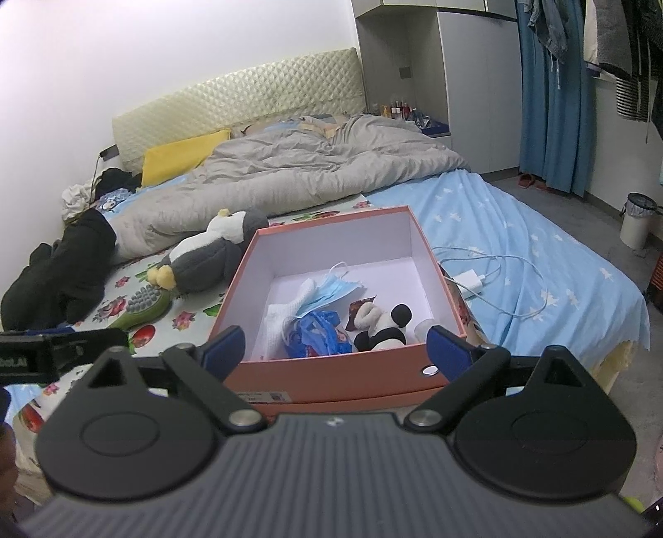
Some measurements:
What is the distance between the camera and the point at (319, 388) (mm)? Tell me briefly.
Looks like 337 millimetres.
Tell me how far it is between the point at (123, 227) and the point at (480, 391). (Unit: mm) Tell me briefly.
I'd say 1158 millimetres.
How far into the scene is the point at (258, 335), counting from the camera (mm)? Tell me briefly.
I'd say 519 millimetres.
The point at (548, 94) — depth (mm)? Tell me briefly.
The point at (548, 94) sits about 1624 millimetres away.
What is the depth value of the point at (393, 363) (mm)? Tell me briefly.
It's 311 millimetres away.
